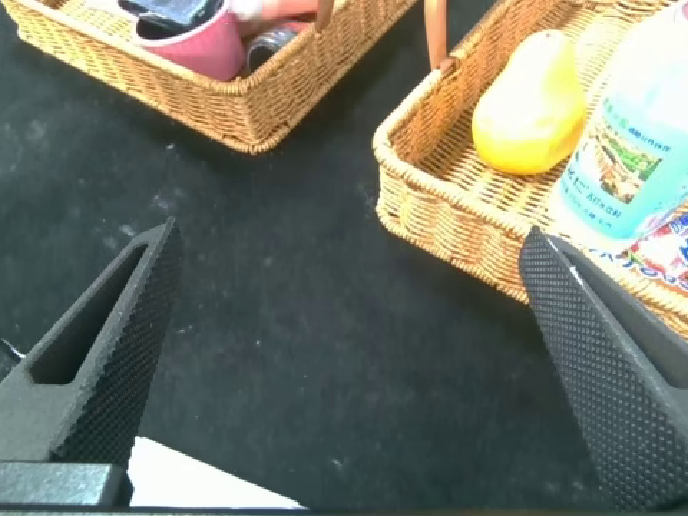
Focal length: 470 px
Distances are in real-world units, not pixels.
Operator: Please determine how far apart the point at <19, 317> and the point at <318, 452> are.
Robot: They're about 0.239 metres apart.
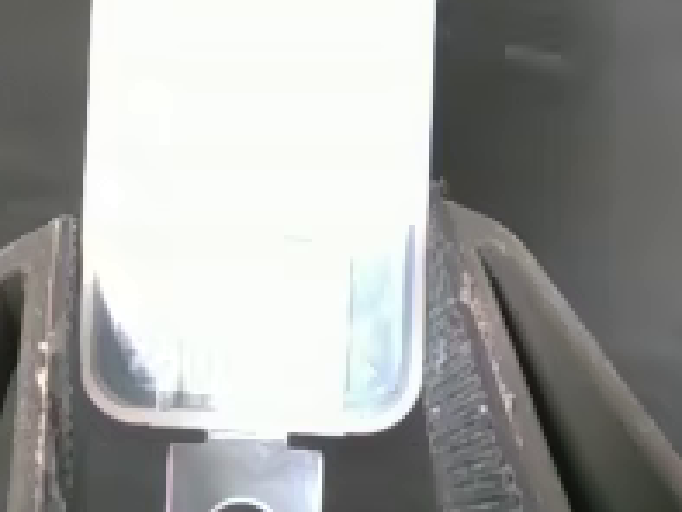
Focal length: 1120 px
Operator: Please determine how far apart the point at <327, 205> and the point at <361, 147> are.
Robot: They're about 0.007 metres apart.
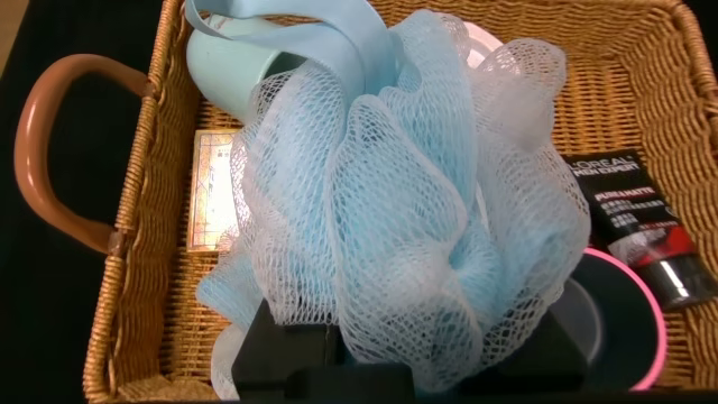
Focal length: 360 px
Operator: Please determine how far apart the point at <276, 139> and the point at <318, 120> are.
Robot: They're about 0.010 metres apart.
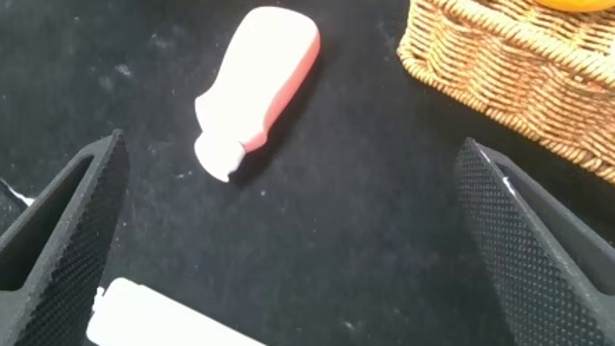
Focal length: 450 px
Operator: Please determine how far apart the point at <340, 76> and the point at <457, 68> are.
Robot: They're about 0.071 metres apart.
